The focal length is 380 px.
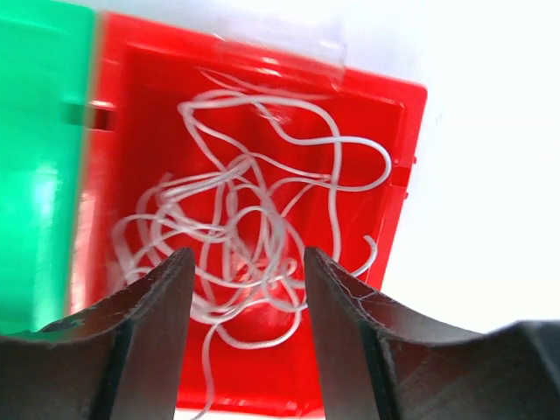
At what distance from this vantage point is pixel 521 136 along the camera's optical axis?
0.813 ft

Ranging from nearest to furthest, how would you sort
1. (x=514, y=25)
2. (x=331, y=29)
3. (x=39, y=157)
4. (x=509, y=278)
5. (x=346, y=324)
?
(x=346, y=324) < (x=39, y=157) < (x=331, y=29) < (x=514, y=25) < (x=509, y=278)

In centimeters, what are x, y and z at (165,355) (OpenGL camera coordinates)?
(-3.2, -4.0, -10.2)

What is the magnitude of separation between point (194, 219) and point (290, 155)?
2.50 inches

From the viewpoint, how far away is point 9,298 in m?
0.20

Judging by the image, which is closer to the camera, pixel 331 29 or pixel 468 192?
pixel 331 29

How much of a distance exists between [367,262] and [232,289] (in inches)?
3.28

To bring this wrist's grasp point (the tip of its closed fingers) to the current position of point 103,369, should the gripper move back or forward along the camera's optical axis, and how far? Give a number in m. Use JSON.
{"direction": "back", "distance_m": 0.089}

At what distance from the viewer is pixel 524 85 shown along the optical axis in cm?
24.2

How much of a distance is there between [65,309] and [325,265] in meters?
0.16

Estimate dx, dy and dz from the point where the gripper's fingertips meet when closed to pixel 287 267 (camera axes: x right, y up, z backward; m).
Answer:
(0.017, -0.016, -0.069)

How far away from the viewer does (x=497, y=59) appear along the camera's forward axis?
0.24 meters

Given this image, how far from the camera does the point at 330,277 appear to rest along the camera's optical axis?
0.11 m

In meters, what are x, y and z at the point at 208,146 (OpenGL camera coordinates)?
(-0.038, 0.034, -0.200)

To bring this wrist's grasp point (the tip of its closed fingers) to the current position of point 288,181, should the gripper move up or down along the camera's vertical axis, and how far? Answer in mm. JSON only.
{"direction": "up", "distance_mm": 33}

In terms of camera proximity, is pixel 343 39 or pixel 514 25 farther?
pixel 514 25

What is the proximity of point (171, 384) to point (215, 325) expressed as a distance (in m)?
0.10

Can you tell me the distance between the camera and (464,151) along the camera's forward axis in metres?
0.24

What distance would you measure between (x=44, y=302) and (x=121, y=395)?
0.552 ft

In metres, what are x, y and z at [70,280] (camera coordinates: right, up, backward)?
(-0.116, -0.039, -0.200)

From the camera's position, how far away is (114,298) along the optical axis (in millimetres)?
91

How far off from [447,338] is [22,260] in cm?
21.4

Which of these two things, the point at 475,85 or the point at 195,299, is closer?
the point at 195,299

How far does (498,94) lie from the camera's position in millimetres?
240

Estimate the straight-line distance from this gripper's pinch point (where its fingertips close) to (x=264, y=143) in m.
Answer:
0.08

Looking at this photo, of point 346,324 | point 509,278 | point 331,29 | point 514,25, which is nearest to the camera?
point 346,324

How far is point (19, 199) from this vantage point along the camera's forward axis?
191 mm
